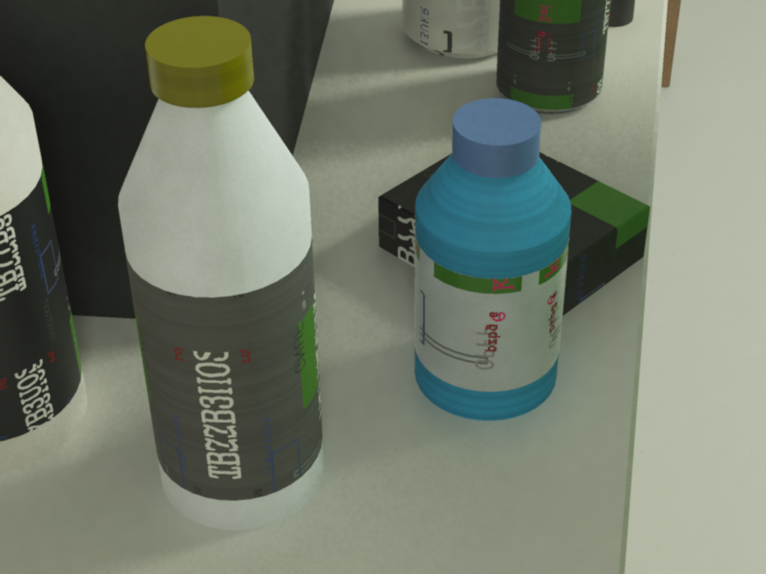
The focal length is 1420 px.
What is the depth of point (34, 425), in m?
0.508
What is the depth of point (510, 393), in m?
0.524
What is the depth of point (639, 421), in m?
1.659
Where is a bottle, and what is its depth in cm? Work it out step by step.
Location: (223, 286)
Edges: (131, 286), (313, 259)
Apparent size = sqrt((313 - 131)**2 + (286 - 259)**2) = 184 px
Real size ~ 5.7 cm
Depth = focal length * real size / apparent size = 1420 * 5.7 / 184 = 44.0 cm
